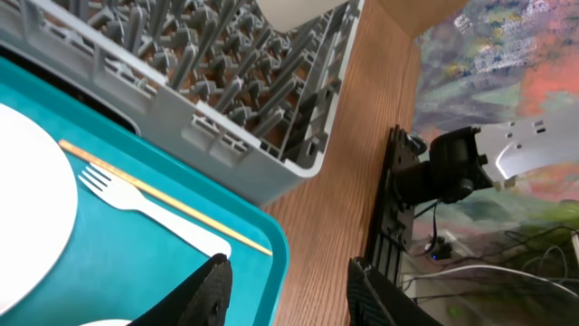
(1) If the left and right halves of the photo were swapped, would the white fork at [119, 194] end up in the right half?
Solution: Yes
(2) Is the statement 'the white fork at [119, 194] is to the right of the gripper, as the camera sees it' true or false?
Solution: False
